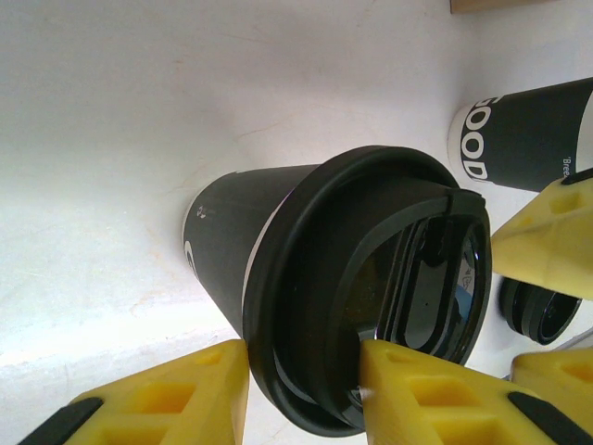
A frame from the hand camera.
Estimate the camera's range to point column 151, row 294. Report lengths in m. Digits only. 0.178
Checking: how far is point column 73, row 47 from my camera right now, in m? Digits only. 0.144
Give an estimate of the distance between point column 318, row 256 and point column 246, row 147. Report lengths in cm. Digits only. 12.1
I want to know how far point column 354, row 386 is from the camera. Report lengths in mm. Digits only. 92
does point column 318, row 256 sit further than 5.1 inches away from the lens Nope.
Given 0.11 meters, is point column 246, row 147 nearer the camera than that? Nope.
